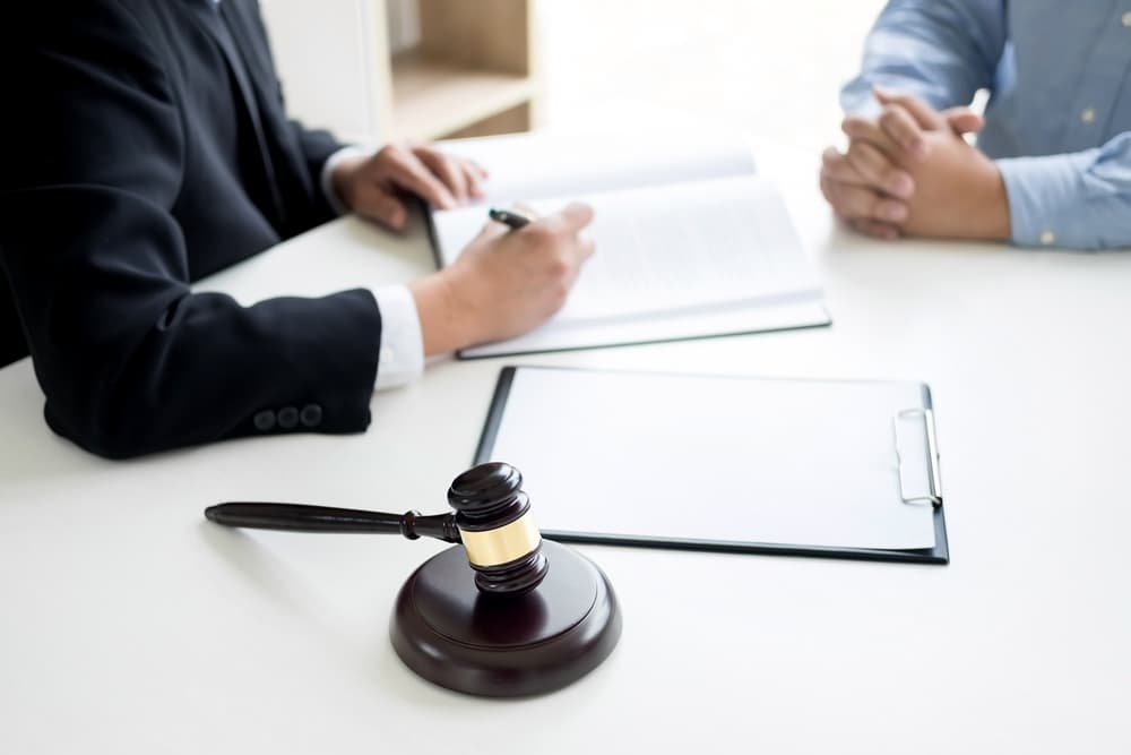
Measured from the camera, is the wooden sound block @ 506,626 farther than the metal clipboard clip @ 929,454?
no

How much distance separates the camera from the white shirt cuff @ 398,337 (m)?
1.25 m

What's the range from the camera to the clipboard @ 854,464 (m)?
1.15 m

